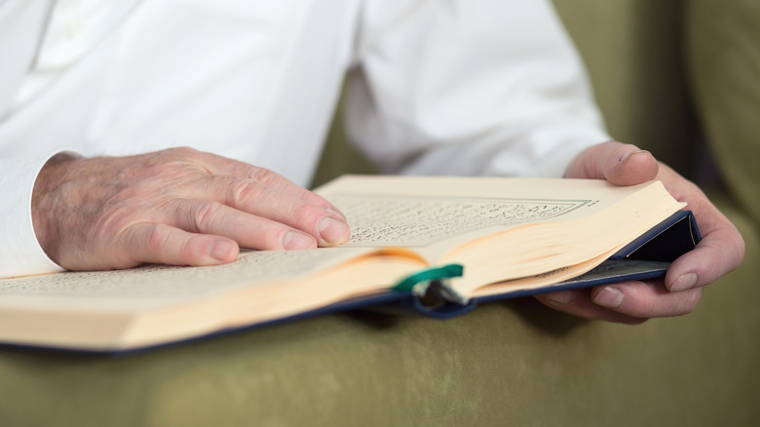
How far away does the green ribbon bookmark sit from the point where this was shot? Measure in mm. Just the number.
553

